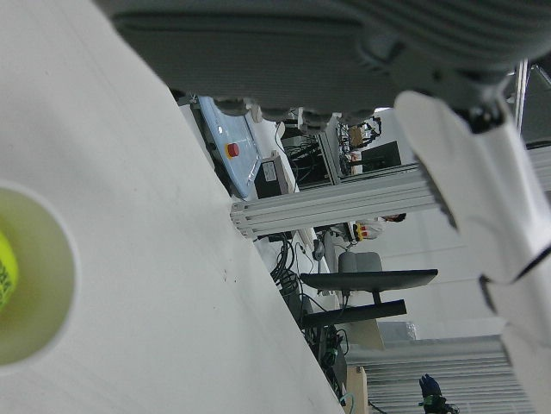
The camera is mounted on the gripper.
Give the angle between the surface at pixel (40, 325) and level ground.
86 deg
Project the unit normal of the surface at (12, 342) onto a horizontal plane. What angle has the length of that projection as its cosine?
11 deg
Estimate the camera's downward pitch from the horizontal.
16 deg
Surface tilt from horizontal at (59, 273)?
90 deg
